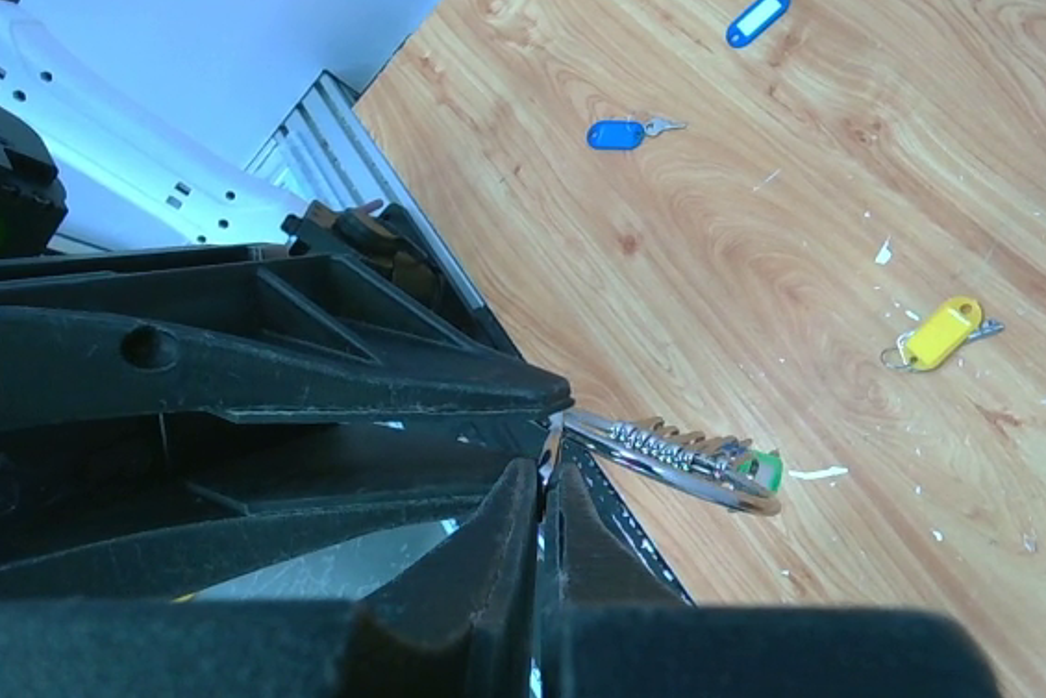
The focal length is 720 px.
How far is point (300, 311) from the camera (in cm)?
16.6
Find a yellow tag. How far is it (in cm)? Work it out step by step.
Position in the image: (948, 326)
Endpoints: (910, 365), (974, 301)
Span in pixels = √((974 − 910)² + (365 − 301)²) = 91 px
Physical span ≈ 4.9 cm
Depth = focal length × physical span / span in pixels = 720 × 4.9 / 91 = 38.8 cm
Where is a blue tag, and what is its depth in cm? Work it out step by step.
Position in the image: (608, 132)
Endpoints: (587, 135), (643, 135)
Span in pixels = 643 − 587 = 56 px
Physical span ≈ 4.5 cm
Depth = focal length × physical span / span in pixels = 720 × 4.5 / 56 = 57.9 cm
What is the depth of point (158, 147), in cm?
42.7
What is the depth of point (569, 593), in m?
0.080
